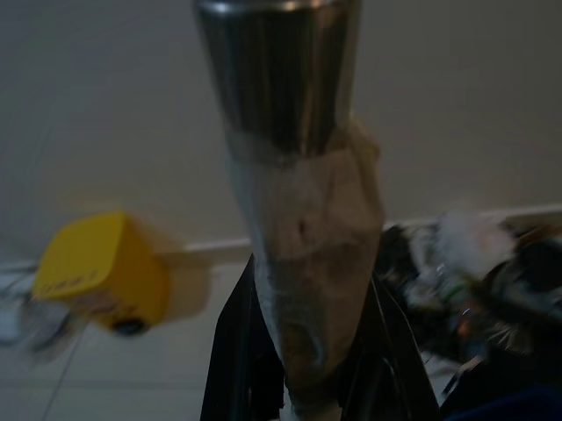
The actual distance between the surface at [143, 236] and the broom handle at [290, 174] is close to 104.0 cm.
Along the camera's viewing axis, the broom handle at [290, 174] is 6.3 cm out.
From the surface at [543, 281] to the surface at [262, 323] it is 94.4 cm.
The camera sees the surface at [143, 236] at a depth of 101.9 cm.
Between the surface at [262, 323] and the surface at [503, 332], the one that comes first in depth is the surface at [262, 323].
